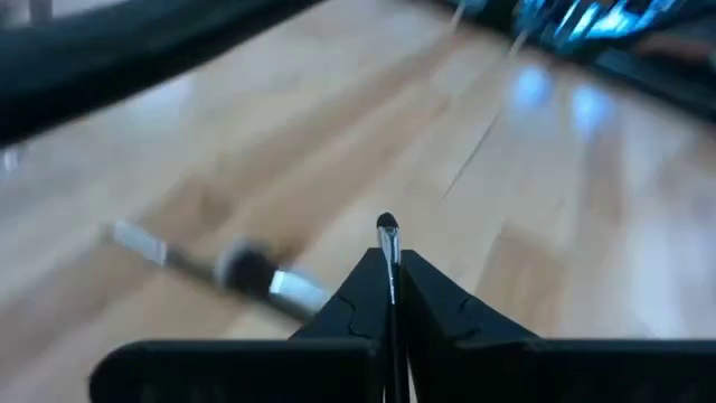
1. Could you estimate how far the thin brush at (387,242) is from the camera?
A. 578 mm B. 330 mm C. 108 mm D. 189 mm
C.
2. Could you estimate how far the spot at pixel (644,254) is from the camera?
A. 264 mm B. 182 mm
A.
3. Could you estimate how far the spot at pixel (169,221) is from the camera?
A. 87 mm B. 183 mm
B.
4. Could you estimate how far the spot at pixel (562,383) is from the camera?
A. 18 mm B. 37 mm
B.
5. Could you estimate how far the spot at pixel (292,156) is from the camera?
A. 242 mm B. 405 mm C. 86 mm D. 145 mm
A.
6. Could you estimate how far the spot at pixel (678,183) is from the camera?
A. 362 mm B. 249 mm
A.
